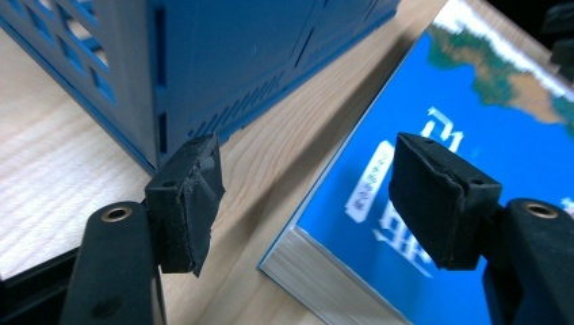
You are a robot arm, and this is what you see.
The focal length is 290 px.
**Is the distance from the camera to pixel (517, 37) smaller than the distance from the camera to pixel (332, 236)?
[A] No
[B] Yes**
[A]

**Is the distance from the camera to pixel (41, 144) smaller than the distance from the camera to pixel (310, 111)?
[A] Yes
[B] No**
[A]

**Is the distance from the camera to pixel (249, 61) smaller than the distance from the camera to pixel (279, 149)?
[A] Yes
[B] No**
[A]

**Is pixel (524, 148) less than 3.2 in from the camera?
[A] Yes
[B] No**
[B]

